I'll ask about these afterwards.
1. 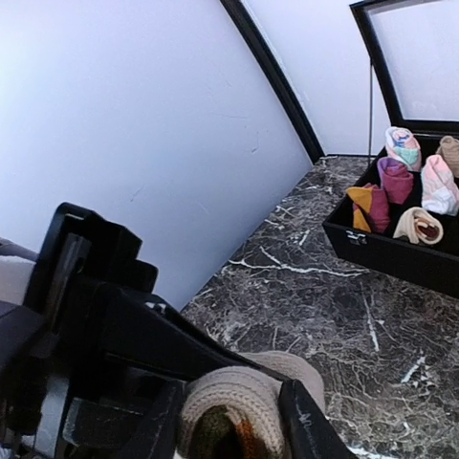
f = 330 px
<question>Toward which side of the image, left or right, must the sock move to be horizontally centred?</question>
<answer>Left</answer>
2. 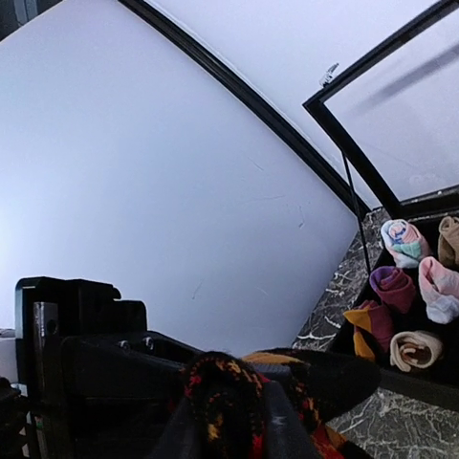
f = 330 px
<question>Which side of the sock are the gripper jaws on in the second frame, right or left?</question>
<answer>Left</answer>
